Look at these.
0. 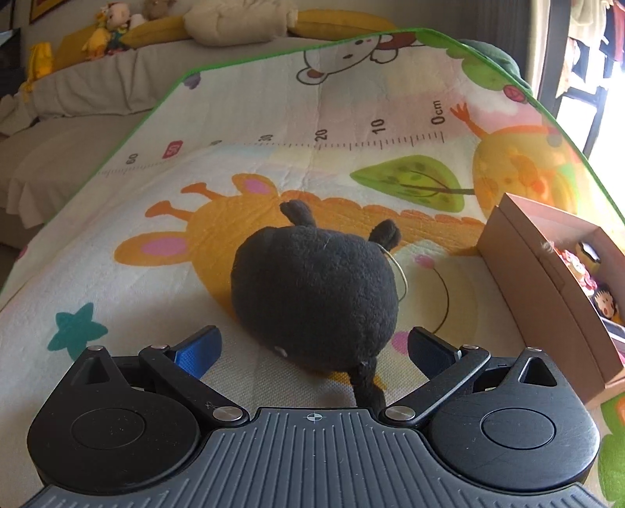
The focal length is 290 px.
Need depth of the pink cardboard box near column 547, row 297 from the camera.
0.162 m

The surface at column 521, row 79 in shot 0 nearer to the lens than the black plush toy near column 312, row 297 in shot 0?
No

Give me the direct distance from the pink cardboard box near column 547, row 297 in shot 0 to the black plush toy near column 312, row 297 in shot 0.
0.176 m

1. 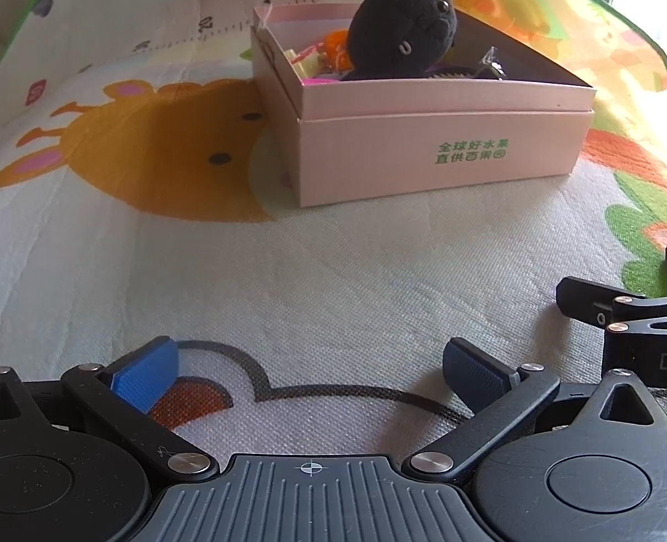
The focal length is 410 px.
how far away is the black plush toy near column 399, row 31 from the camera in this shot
0.238 m

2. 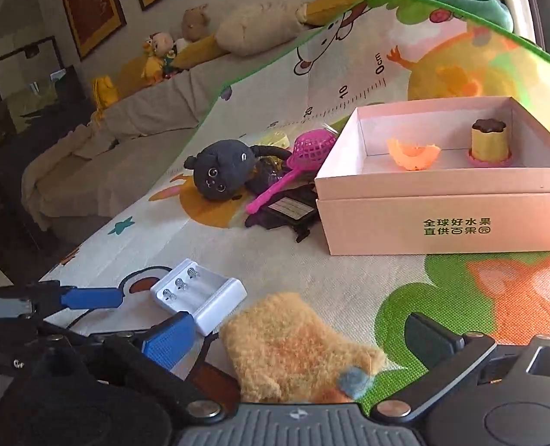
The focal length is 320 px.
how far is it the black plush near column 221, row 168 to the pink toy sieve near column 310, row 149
0.107 m

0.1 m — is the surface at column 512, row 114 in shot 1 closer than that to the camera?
No

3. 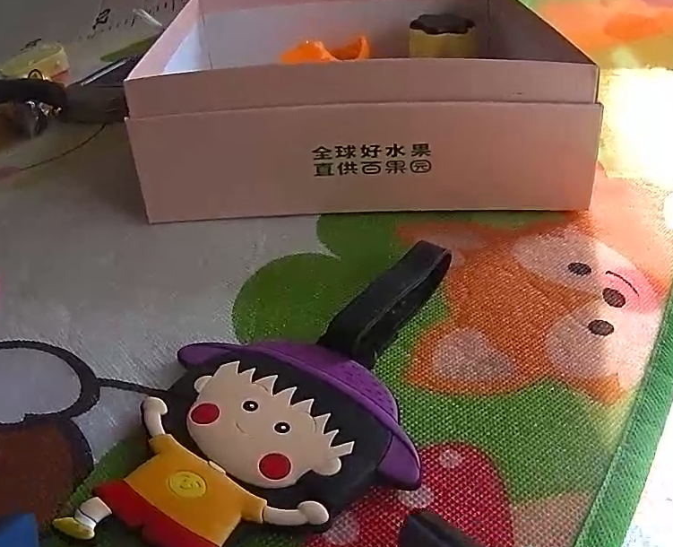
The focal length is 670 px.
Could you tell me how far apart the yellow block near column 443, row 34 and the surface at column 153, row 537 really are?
0.335 m

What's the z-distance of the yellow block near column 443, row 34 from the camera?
0.387 m

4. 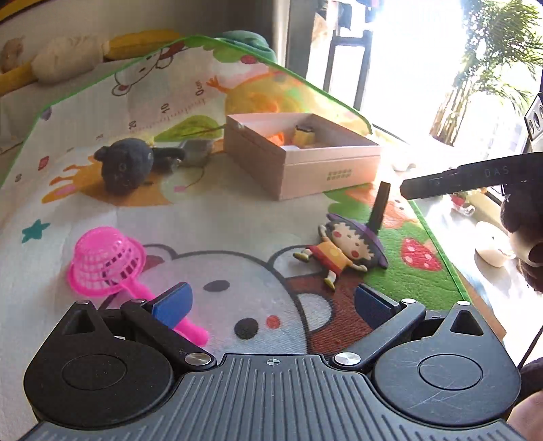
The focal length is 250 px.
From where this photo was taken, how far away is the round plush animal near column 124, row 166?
0.271 m

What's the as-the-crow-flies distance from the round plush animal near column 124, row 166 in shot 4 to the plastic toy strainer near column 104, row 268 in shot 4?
0.150 m

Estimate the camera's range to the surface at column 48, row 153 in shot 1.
0.239 m

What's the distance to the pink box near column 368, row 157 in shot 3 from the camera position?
0.273 m

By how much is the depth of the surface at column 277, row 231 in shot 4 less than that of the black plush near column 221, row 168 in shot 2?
0.096 m

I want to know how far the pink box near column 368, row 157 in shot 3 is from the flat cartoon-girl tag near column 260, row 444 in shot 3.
0.139 m

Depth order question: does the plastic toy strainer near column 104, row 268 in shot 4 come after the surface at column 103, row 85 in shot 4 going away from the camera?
No

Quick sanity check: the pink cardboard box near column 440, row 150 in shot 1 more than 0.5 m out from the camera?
No

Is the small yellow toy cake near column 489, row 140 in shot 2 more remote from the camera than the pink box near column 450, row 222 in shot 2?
Yes

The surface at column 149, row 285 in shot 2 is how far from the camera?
0.300 m

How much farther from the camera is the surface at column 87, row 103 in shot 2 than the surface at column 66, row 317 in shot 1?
1.956 m

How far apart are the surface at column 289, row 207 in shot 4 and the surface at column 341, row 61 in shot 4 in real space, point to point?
3.281 m

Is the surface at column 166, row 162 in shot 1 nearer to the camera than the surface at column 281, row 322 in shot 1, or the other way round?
The surface at column 281, row 322 in shot 1

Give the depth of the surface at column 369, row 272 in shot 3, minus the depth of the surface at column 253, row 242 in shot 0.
0.116 m

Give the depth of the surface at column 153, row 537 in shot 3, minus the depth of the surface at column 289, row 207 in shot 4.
-0.166 m

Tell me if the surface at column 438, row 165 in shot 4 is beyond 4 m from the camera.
No

